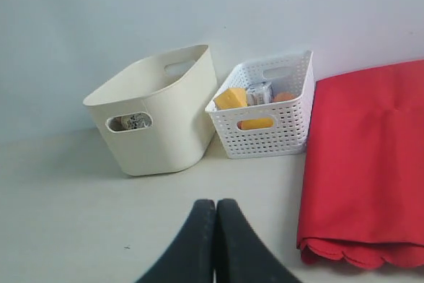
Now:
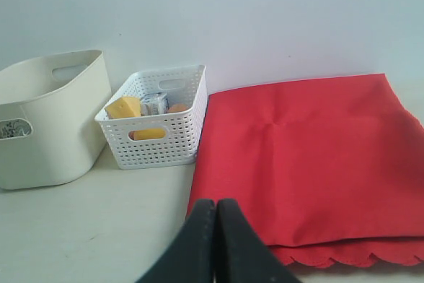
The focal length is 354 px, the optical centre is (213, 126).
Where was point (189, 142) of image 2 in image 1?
[298, 131]
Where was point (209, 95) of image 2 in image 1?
[316, 81]
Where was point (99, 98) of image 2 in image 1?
[207, 90]
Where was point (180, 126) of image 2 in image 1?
[289, 115]
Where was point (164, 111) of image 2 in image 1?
[269, 100]
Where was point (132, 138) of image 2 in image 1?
[240, 128]
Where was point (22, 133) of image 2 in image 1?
[144, 125]
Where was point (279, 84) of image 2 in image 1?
[399, 65]
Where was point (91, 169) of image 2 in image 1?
[203, 158]
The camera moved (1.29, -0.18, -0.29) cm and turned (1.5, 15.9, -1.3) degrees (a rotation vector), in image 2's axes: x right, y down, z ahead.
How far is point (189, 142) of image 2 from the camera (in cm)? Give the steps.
Match in image 1: (298, 131)
Lens distortion: small
Without the rotation = (298, 131) rotated by (-1.5, -15.9, 1.3) degrees = (198, 141)
Shift in x = 198 - 189 = 9 px, too small to triangulate
Depth by eye ≈ 51.2 cm
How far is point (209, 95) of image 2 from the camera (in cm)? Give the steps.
Match in image 1: (316, 81)
Lens distortion: small
Without the rotation = (316, 81) rotated by (-1.5, -15.9, 1.3) degrees = (216, 93)
Shift in x = 216 - 209 = 7 px, too small to triangulate
Depth by eye ≈ 69.0 cm
